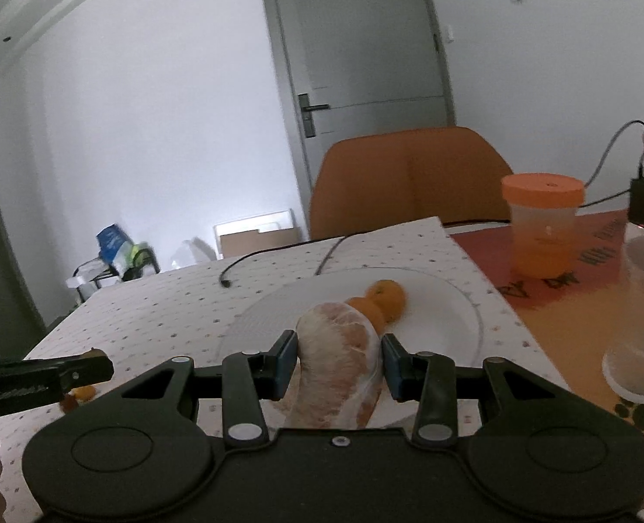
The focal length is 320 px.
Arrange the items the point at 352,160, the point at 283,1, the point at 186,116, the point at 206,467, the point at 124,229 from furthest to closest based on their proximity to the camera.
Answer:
the point at 124,229
the point at 186,116
the point at 283,1
the point at 352,160
the point at 206,467

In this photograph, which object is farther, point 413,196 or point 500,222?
point 413,196

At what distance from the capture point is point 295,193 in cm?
169.5

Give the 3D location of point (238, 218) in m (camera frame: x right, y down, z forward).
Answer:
(-0.464, -0.237, 1.754)

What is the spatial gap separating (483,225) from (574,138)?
0.531m

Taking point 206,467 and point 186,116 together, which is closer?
point 206,467

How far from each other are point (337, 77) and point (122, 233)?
156.3 cm

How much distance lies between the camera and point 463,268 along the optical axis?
1.160 feet

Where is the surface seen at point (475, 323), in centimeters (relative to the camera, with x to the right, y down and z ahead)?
(10.8, 4.4, 20.8)

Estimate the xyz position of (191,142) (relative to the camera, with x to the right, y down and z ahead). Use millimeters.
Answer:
(-722, -651, 1598)

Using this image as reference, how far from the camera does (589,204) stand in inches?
24.13

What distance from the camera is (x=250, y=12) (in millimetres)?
1317

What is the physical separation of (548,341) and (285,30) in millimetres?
1726

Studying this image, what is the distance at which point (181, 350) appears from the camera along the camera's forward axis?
31.7 cm

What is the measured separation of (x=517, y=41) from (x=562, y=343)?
1.046m

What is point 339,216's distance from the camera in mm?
661

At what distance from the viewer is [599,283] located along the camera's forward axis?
10.23 inches

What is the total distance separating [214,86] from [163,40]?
0.482 m

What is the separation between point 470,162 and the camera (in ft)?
2.096

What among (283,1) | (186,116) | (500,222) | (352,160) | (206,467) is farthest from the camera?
(186,116)

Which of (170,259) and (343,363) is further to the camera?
(170,259)

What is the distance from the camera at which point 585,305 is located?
240mm

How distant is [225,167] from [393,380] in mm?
1732
